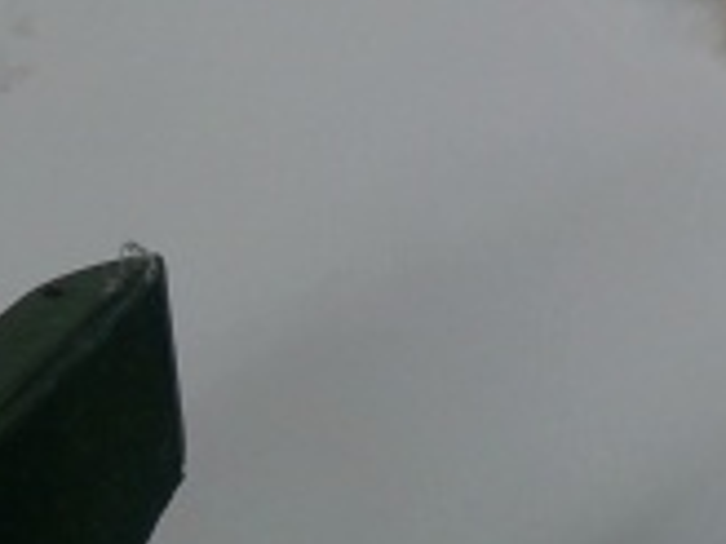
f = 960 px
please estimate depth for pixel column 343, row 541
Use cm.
Roughly 16.4 cm from the viewpoint.
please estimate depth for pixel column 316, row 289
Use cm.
Roughly 19.9 cm from the viewpoint.
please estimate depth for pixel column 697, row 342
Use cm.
Roughly 17.1 cm from the viewpoint.
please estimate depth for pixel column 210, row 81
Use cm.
Roughly 24.8 cm from the viewpoint.
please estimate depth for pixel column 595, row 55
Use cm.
Roughly 22.4 cm from the viewpoint.
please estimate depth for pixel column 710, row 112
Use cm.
Roughly 20.4 cm from the viewpoint.
